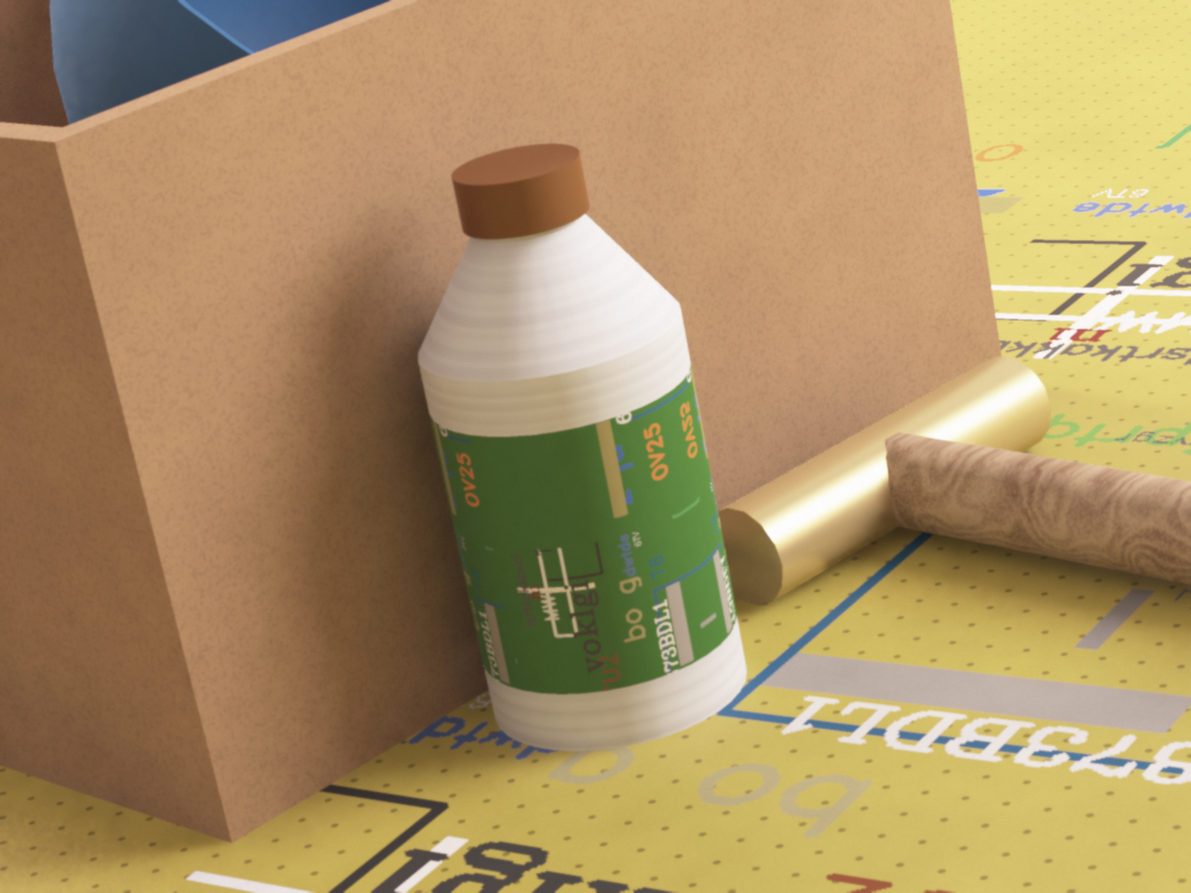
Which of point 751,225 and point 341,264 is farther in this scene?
point 751,225

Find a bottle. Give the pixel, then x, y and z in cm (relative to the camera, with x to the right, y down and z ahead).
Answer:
(576,469), at (-0.4, 0.5, 69.7)

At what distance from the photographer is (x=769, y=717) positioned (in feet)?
2.367

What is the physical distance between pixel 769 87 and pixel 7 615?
242mm

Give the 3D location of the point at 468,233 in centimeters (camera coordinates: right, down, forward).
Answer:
(-2.9, -4.9, 70.2)

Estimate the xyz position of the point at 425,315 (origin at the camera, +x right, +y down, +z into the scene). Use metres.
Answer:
(-0.041, -0.031, 0.735)

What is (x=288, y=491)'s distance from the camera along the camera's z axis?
2.333 ft

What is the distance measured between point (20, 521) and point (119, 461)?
52 millimetres

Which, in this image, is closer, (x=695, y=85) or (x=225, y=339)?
(x=225, y=339)

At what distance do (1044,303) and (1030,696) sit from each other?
0.900 feet

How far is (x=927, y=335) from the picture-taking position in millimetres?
873

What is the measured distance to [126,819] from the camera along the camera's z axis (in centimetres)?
73.4

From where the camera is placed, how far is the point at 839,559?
79.1 centimetres

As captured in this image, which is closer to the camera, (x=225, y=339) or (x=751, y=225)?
(x=225, y=339)

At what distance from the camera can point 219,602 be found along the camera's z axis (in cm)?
70.1

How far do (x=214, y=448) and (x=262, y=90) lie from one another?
0.081 meters

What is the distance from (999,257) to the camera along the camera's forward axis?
1009 mm

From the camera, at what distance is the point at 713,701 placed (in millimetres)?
728
